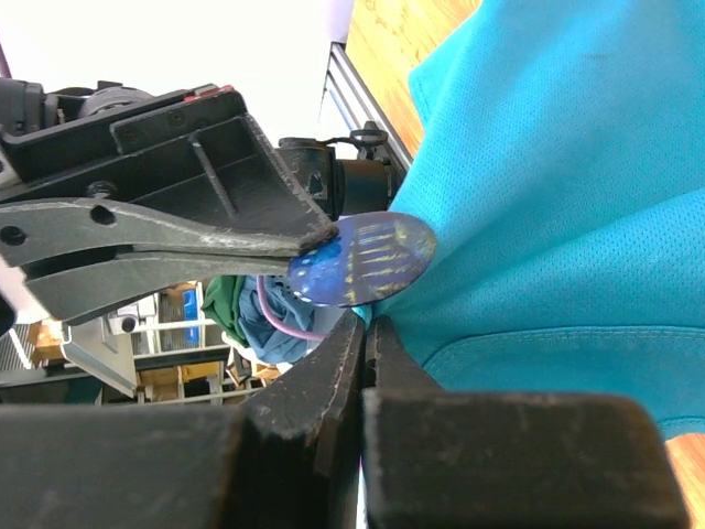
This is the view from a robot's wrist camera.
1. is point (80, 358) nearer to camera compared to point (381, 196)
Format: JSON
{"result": false}
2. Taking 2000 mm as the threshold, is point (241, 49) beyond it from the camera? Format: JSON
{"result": false}
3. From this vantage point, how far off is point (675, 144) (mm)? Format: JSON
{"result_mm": 170}
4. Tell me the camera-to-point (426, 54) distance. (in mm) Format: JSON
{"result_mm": 455}
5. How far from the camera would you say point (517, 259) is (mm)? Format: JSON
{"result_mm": 156}
